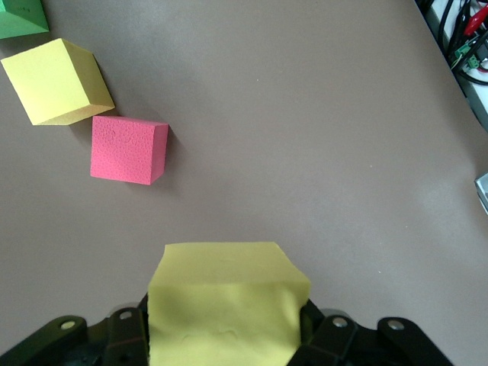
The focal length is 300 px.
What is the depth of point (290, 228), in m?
0.38
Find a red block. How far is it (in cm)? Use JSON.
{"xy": [128, 149], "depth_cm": 28.9}
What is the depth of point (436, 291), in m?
0.42
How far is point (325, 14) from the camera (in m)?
0.33
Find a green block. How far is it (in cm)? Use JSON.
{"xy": [19, 15], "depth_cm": 27.5}
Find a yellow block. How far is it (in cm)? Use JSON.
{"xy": [225, 301], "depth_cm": 11.3}
